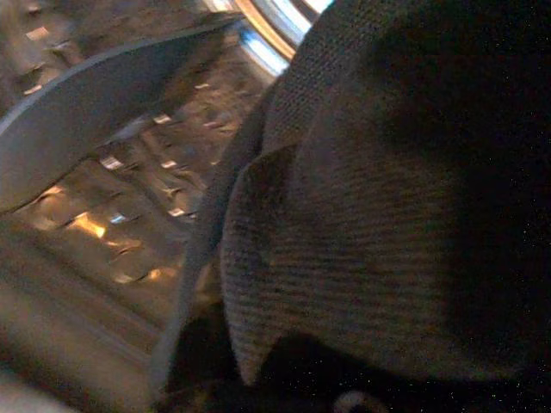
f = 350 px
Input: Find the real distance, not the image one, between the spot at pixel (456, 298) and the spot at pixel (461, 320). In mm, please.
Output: roughly 4 mm
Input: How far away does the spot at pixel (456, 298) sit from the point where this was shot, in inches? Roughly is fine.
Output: Estimated at 2 in.
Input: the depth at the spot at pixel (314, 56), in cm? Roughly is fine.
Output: Roughly 8 cm from the viewpoint.
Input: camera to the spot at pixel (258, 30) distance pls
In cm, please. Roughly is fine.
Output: 42 cm, roughly.
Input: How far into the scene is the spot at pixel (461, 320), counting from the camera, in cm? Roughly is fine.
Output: Depth: 6 cm.
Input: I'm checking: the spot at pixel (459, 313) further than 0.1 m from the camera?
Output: no
